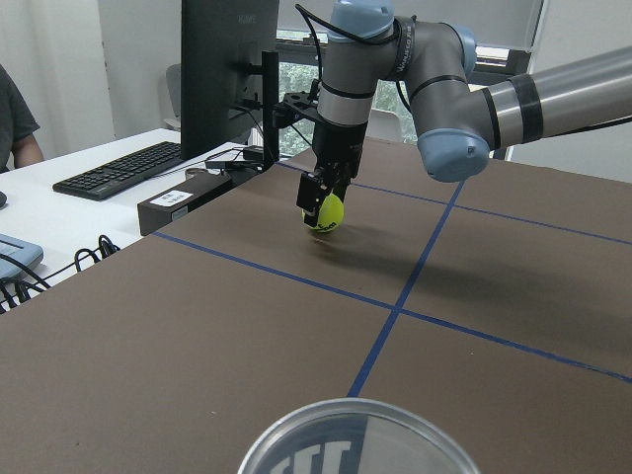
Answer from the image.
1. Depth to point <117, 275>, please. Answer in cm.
60.9 centimetres
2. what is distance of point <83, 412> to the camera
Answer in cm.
41.0 centimetres
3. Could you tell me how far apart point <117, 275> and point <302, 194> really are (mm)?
279 millimetres
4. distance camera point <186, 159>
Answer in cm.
93.0 centimetres
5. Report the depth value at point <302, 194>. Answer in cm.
67.8 centimetres
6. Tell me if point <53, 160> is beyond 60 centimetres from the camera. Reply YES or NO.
YES
